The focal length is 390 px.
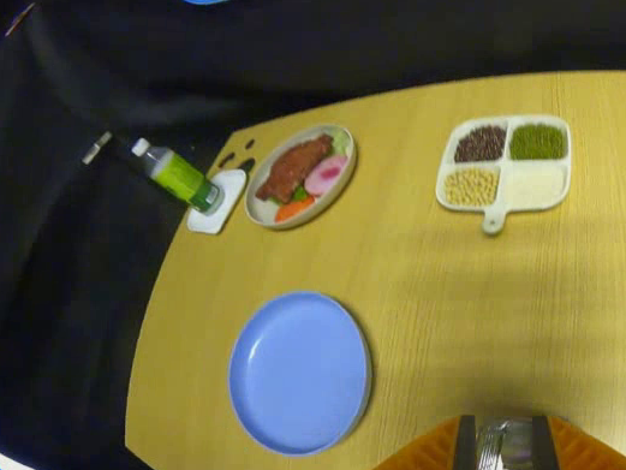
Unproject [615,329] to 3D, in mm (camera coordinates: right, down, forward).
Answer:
(247, 93, 249)

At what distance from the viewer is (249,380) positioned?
1.559 feet

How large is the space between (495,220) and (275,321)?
0.988 ft

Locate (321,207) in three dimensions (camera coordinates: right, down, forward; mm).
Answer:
(11, -43, 559)

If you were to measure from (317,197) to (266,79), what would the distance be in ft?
1.222

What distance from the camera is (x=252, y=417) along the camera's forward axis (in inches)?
17.27

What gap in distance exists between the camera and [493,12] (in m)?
0.480

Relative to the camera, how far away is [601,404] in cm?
22.4

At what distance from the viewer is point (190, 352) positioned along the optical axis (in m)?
0.606

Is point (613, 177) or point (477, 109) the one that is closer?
point (613, 177)

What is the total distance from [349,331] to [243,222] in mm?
349

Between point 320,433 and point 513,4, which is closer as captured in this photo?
point 320,433

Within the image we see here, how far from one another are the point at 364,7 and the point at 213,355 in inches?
25.21

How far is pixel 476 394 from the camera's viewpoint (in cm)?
30.0

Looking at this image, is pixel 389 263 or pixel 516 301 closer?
pixel 516 301

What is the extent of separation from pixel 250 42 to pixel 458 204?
0.552 meters

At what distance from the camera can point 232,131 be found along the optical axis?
0.964 metres

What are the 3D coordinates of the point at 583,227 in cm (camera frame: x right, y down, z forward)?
(26.3, -1.3, 32.3)

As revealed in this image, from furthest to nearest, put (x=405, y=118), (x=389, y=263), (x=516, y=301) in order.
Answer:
(x=405, y=118), (x=389, y=263), (x=516, y=301)

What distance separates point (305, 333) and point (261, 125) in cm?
60.9

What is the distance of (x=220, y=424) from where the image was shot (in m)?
0.484

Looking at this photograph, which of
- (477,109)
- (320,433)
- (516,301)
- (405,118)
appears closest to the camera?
(516,301)

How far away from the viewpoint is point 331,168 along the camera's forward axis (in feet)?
1.974
